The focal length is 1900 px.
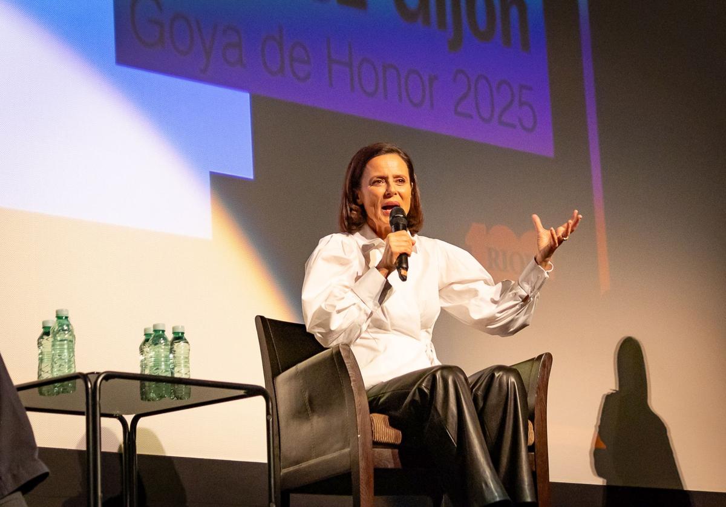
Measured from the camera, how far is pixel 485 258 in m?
7.73

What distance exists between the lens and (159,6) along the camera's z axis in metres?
6.36

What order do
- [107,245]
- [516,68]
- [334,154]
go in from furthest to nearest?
1. [516,68]
2. [334,154]
3. [107,245]

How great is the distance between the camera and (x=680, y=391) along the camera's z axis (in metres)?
8.66

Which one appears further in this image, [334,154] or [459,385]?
[334,154]

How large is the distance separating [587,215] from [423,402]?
3.85 meters

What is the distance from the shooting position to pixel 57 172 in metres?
5.70

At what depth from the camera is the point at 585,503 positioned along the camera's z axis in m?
7.76

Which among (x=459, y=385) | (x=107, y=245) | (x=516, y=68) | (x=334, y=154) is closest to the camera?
(x=459, y=385)

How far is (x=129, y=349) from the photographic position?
5801 millimetres

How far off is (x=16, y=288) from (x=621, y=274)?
3.77 metres

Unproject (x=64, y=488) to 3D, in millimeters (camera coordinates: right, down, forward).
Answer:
(-849, 668, 5387)

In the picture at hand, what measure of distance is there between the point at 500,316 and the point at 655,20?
12.8 feet

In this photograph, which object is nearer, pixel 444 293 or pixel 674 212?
pixel 444 293

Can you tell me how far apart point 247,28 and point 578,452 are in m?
2.33

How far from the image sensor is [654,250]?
28.9 ft

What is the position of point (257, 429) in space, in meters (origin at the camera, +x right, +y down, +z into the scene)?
(-0.35, 0.58, 6.28)

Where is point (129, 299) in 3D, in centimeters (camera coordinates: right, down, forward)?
(-72, 14, 586)

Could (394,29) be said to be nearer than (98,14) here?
No

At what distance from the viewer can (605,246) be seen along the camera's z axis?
852cm

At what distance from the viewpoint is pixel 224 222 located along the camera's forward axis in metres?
6.38

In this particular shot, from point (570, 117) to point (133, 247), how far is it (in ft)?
10.5

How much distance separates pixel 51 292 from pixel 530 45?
3.58 meters
